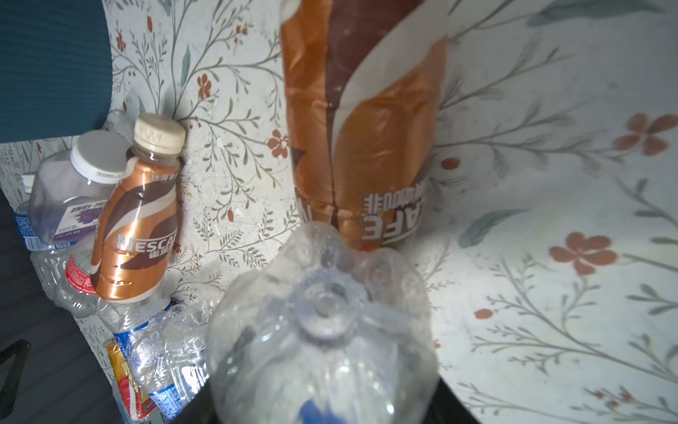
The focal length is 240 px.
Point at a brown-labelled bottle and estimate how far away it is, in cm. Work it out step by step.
Position in the image: (137, 228)
Edges: (114, 301), (171, 119)
Apparent size = √((171 − 114)² + (301 − 119)²) = 191 px
Physical size ≈ 16.4 cm
Depth = focal length × physical size ÷ apparent size = 240 × 16.4 ÷ 191 = 20.6 cm
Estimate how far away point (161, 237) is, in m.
0.210
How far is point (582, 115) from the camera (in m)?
0.090
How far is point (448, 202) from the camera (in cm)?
12.0
